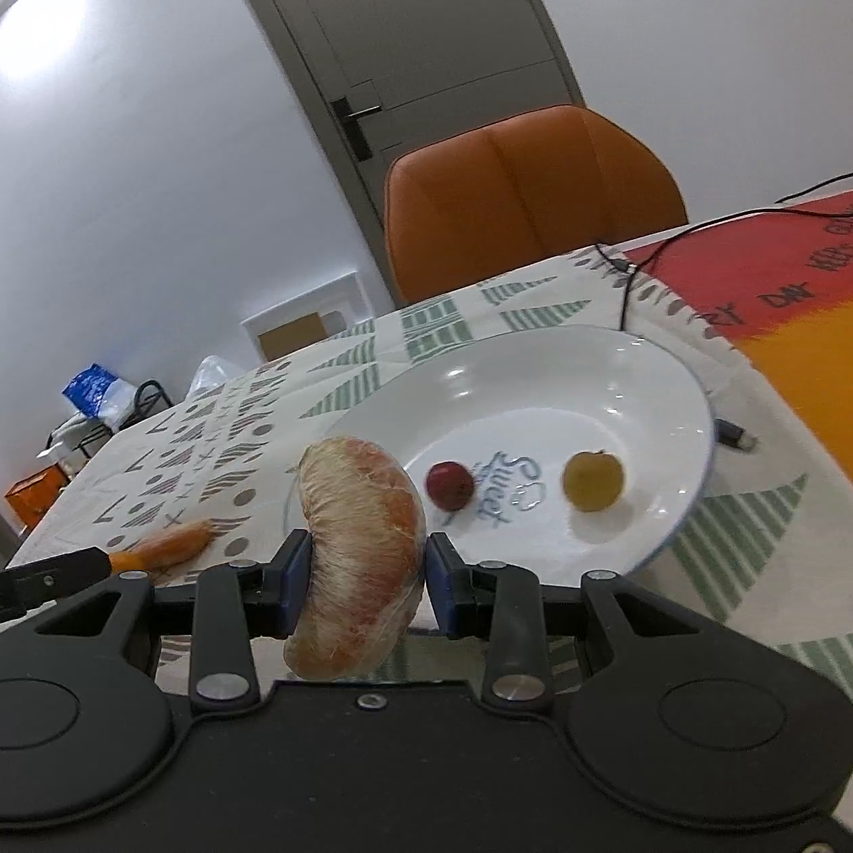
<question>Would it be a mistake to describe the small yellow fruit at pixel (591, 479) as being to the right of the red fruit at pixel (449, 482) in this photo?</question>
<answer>No</answer>
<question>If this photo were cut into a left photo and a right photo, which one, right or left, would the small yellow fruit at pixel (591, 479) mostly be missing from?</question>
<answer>Left</answer>
